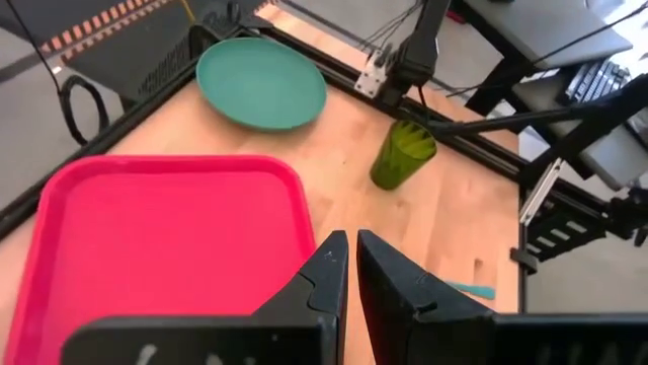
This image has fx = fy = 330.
Q1. Please determine whether the spot at pixel <254, 48> is closer to the camera than the spot at pixel <58, 22>.
A1. yes

Q2. Distance of the spot at pixel <188, 220> from the lens in m?
A2. roughly 0.484 meters

Q3. I want to know how far the spot at pixel <598, 118> is from the camera. Answer in m.
A3. roughly 0.597 meters

Q4. Looking at this photo, what's the depth of the spot at pixel <57, 343> in m?
A4. roughly 0.360 meters

Q5. I'd like to know the distance between the spot at pixel <490, 166> and the spot at pixel <188, 220>. Answer in m.
A5. roughly 0.655 meters

Q6. Depth estimate for the spot at pixel <490, 166>, please. Answer in m.
A6. roughly 0.761 meters

Q7. Work out how far the spot at pixel <261, 216> is from the camera's viewpoint. Answer in m.
A7. roughly 0.522 meters

